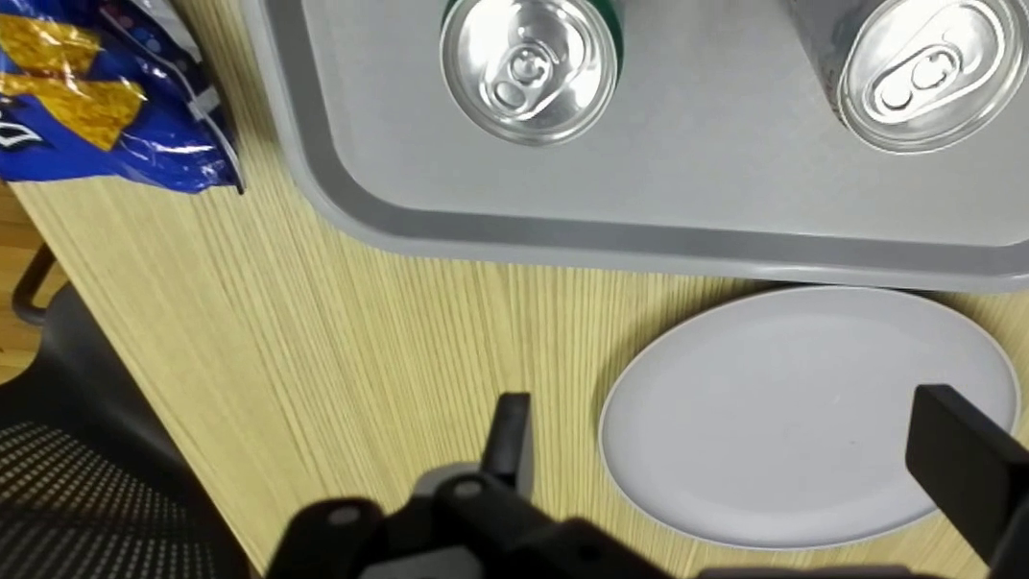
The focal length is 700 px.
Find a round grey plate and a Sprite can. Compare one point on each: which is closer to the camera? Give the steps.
Round grey plate: pixel (756, 411), depth ≈ 46.5 cm
Sprite can: pixel (530, 51), depth ≈ 20.9 cm
Compare the depths: 20.9 < 46.5
Closer to the camera: Sprite can
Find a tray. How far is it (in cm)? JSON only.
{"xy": [718, 183], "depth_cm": 35.4}
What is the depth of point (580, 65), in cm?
21.2
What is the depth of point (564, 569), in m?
0.087
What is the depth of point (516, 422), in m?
0.138
